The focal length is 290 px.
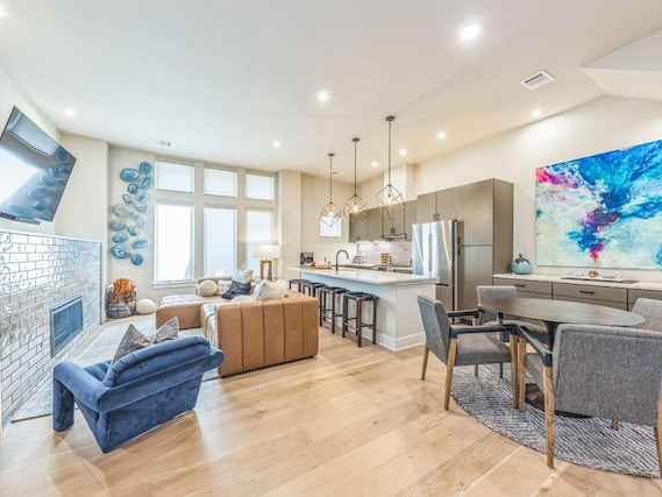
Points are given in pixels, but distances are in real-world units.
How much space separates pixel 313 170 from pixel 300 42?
444cm

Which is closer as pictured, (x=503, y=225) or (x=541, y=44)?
(x=541, y=44)

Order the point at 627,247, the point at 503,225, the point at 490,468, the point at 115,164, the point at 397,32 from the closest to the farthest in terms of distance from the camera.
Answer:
the point at 490,468
the point at 397,32
the point at 627,247
the point at 503,225
the point at 115,164

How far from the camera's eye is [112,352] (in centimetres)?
360

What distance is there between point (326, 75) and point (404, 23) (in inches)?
39.0

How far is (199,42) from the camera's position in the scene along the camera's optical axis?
2.64 meters

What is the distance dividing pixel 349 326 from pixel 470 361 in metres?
2.33

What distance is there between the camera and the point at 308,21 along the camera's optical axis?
2.38 m

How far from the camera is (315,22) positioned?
2391 mm

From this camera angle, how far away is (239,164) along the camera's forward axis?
6599mm

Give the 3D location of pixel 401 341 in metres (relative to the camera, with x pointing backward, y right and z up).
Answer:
(-3.60, 0.88, -1.15)

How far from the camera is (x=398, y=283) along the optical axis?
3571 mm

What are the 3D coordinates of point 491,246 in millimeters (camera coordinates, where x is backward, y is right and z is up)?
(-4351, 2415, 34)

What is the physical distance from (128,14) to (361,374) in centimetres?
370

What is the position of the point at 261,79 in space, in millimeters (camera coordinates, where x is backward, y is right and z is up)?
(-3240, -767, 1866)

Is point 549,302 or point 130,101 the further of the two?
point 130,101

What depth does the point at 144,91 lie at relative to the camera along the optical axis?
3.49 metres

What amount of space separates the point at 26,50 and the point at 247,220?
4363mm

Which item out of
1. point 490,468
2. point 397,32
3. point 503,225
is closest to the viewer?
point 490,468

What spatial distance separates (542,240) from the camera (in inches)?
165

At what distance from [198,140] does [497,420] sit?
5.56m

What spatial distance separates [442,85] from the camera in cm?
333

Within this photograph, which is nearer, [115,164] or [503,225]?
[503,225]
